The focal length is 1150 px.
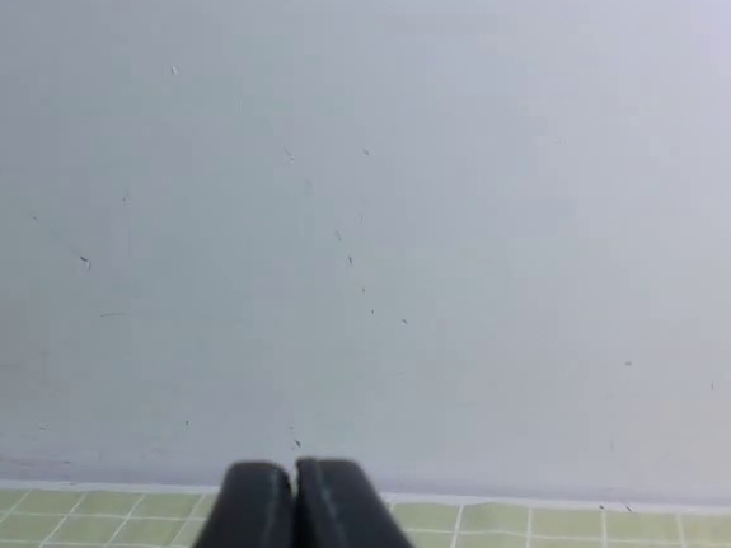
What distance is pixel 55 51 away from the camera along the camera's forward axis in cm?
80.0

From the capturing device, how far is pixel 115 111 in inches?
31.76

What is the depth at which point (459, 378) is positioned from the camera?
822mm

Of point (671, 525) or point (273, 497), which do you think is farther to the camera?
point (671, 525)

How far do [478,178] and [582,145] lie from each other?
6.9 centimetres

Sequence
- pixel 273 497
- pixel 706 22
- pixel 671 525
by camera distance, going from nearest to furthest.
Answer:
1. pixel 273 497
2. pixel 706 22
3. pixel 671 525

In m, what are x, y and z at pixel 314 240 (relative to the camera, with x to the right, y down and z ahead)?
(-0.036, -0.023, 0.810)

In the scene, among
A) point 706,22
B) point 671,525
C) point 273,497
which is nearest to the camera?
point 273,497

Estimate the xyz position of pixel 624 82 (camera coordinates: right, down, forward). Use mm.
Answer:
(162, -121, 740)

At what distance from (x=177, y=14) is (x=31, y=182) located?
0.173m

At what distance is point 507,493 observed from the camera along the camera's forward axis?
84.1 cm

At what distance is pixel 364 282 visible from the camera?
2.669ft

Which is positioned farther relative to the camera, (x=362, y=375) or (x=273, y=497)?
(x=362, y=375)

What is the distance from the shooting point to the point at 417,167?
0.781 meters

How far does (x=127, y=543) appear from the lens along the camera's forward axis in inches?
31.74

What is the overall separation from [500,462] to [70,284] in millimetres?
342

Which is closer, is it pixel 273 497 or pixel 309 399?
pixel 273 497

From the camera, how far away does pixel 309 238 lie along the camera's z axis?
0.811 m

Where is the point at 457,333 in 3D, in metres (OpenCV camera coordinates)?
(0.063, 0.042, 0.812)

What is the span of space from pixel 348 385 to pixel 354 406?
0.62 inches

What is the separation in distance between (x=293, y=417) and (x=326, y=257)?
5.08 inches

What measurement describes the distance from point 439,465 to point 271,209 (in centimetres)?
22.3

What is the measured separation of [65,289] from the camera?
0.859m
